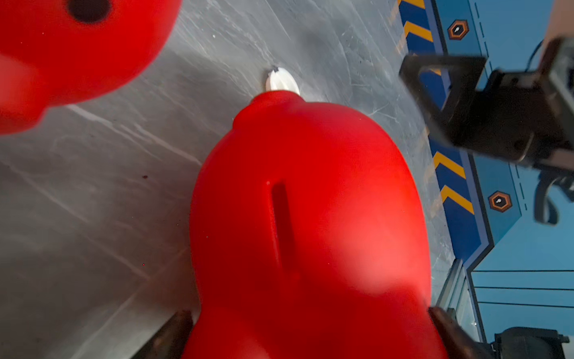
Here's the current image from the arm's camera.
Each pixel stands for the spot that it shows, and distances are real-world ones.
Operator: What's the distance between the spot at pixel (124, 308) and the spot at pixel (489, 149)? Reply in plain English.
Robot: The distance from the spot at pixel (124, 308) to the spot at pixel (489, 149) is 231 mm.
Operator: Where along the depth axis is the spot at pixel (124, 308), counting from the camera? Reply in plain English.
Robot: The range from the camera to the spot at pixel (124, 308) is 120 mm.
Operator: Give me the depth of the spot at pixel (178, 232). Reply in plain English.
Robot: Looking through the camera, the spot at pixel (178, 232) is about 141 mm away.
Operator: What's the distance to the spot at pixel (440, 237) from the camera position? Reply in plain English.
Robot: From where the picture was taken, the spot at pixel (440, 237) is about 528 mm away.
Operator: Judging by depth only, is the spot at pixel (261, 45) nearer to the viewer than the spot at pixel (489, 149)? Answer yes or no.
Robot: No
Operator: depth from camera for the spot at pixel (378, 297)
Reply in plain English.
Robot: The z-distance from the camera to the spot at pixel (378, 297) is 79 mm.
